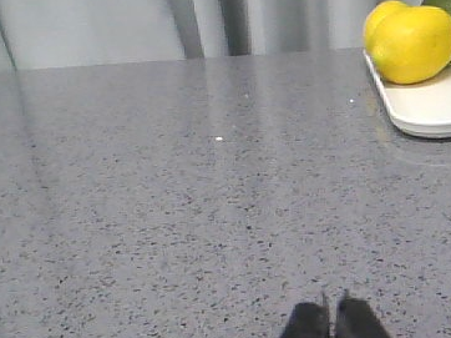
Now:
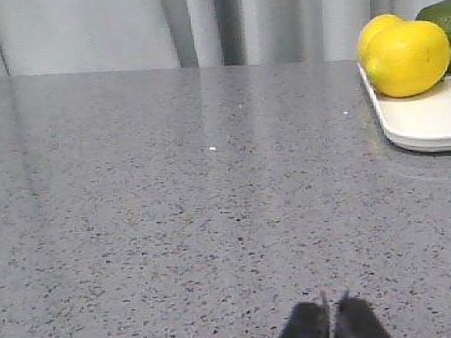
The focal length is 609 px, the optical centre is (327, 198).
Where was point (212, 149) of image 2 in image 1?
[219, 139]
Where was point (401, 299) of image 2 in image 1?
[411, 285]
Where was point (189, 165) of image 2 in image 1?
[197, 155]
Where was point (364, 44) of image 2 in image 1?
[369, 30]
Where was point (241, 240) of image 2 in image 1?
[249, 229]
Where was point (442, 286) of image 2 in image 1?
out of view
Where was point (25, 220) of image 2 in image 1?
[35, 212]
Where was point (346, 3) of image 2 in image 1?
out of view
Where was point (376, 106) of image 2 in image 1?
[383, 93]
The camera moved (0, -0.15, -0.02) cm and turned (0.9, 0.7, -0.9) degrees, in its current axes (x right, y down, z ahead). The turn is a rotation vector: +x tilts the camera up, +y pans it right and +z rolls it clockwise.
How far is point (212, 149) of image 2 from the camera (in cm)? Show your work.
Same point in image 1: (219, 139)
Lens distortion: small
Corrected for the turn = (219, 139) rotated by (-0.9, -0.7, 0.9) degrees = (212, 147)
Shift in y = 147 − 149 = -2 px, too small to triangulate
Depth ≈ 45.2 cm
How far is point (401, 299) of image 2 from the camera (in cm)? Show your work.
Same point in image 1: (411, 285)
Lens distortion: small
Corrected for the turn = (411, 285) rotated by (-0.9, -0.7, 0.9) degrees = (402, 296)
Shift in y = 296 − 299 = -3 px, too small to triangulate
Depth ≈ 26.4 cm
